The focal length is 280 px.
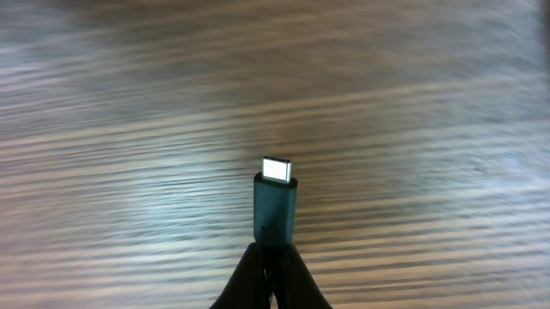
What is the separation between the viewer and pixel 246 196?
91 mm

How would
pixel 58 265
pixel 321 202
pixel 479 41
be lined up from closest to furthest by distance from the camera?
1. pixel 479 41
2. pixel 321 202
3. pixel 58 265

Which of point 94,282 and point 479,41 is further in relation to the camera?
point 94,282

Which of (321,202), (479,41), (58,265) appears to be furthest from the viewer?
(58,265)

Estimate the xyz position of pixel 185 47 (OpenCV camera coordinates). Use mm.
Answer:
(-22, -27, 71)

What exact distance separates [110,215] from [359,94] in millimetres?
93

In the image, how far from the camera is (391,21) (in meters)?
0.066

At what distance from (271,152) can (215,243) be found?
4.3cm

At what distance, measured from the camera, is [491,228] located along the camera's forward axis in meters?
0.090

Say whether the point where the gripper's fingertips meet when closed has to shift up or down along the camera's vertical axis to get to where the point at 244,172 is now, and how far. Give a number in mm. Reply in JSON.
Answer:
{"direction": "up", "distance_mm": 29}

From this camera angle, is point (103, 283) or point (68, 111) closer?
point (68, 111)

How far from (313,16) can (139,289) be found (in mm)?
123

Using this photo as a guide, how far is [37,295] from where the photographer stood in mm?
124

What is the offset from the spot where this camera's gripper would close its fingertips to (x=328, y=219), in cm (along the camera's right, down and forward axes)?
(1.9, -1.3, -0.2)

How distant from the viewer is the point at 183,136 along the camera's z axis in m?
0.083

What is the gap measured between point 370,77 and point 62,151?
0.096 m

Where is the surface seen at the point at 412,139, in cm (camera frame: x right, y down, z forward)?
(4.0, -0.4, 7.8)

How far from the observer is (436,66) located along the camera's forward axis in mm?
69

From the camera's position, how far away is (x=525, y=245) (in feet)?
0.304

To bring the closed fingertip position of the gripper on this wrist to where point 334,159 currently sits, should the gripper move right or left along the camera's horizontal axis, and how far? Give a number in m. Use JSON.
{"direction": "right", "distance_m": 0.019}

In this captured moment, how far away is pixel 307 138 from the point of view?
80 mm

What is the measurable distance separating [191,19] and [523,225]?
117 mm

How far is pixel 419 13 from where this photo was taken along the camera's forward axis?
0.064m

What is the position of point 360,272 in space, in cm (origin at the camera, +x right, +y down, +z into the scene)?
(3.3, 4.4, 10.3)

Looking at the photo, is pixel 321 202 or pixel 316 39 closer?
pixel 316 39

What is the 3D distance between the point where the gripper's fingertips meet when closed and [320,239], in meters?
0.018

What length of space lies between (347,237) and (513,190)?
0.170 feet
